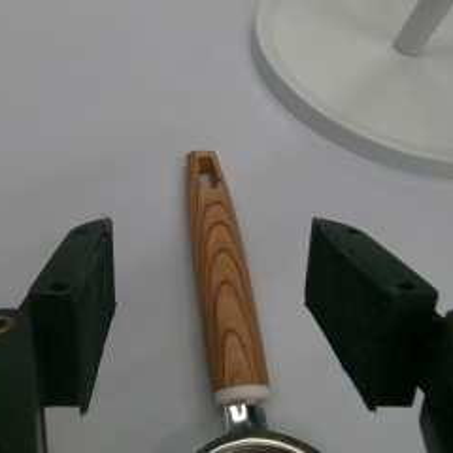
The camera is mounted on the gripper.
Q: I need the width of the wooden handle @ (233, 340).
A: Just about 2.1 centimeters.
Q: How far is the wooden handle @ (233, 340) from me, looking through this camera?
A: Approximately 14.8 centimeters.
